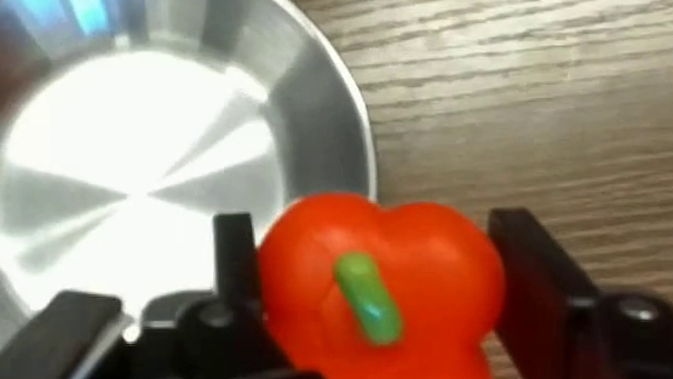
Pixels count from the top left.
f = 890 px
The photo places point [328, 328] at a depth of 16 cm.
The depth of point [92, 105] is 26 cm.
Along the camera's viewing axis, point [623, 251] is 27 cm out.
